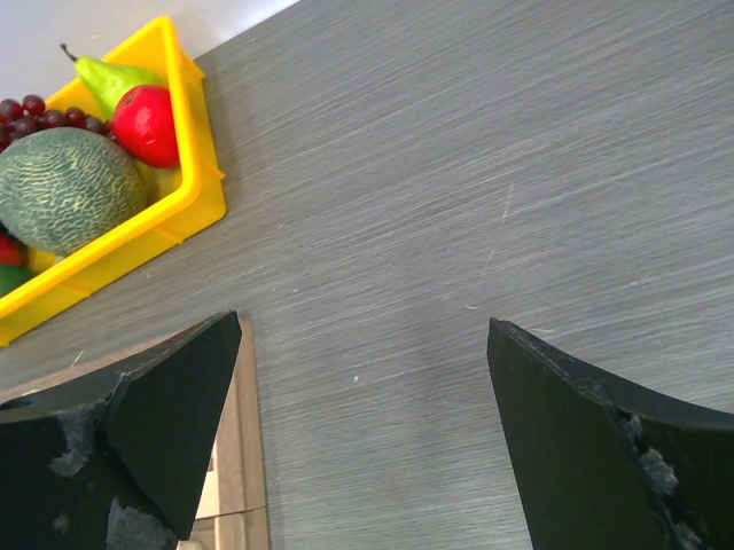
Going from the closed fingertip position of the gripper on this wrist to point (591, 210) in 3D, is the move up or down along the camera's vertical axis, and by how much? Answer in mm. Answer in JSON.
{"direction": "up", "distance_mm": 60}

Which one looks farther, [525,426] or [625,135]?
[625,135]

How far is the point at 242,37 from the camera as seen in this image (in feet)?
1.643

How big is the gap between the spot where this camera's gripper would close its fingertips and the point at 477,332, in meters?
0.166

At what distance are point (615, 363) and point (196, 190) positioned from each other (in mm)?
326

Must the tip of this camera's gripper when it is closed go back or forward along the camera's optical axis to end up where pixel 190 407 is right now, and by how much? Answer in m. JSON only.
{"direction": "back", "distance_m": 0.037}

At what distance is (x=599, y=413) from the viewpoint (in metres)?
0.078

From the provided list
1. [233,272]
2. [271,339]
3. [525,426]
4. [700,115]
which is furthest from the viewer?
[233,272]

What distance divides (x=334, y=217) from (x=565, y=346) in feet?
0.659

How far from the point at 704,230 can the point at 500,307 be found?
0.412ft

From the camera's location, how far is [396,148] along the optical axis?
0.369 metres

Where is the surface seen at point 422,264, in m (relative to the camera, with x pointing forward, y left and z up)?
(0.327, -0.039, 0.008)

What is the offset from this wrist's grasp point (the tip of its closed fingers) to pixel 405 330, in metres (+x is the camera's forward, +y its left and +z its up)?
(0.167, -0.029, -0.021)

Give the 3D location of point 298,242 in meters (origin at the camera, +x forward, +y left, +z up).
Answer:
(0.379, 0.059, 0.027)

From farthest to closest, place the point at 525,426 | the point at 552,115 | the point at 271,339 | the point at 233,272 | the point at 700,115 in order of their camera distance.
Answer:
the point at 233,272, the point at 271,339, the point at 552,115, the point at 700,115, the point at 525,426

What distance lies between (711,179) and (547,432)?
256 mm

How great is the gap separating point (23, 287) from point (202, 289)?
16.7 cm

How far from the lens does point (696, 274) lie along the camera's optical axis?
0.257 metres

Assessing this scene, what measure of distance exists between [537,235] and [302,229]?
0.616 feet

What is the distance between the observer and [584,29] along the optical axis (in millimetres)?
334

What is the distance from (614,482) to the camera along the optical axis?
7.4 cm

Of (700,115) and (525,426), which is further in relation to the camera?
(700,115)

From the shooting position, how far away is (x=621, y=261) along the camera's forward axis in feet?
0.901

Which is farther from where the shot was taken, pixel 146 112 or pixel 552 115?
pixel 146 112

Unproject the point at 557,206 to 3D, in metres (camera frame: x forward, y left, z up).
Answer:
(0.301, -0.127, 0.046)

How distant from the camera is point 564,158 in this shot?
30.9cm

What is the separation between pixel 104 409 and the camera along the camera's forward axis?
0.076 m
